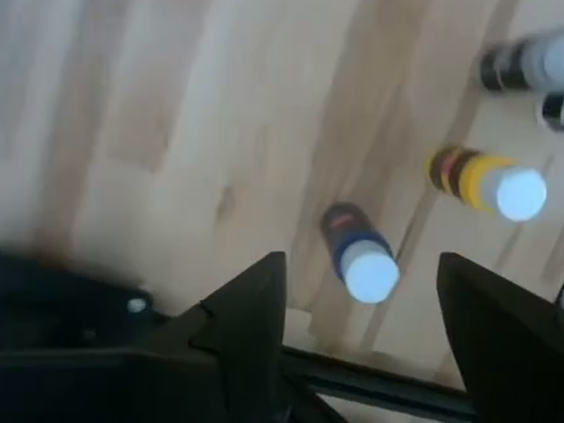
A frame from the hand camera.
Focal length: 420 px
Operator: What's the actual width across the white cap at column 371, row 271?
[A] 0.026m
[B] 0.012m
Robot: A
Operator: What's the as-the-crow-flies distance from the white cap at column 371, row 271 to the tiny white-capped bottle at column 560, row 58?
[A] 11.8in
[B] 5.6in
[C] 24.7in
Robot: B
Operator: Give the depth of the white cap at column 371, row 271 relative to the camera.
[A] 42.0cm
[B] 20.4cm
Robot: B
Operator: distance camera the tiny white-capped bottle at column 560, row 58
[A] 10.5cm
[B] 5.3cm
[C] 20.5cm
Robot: C
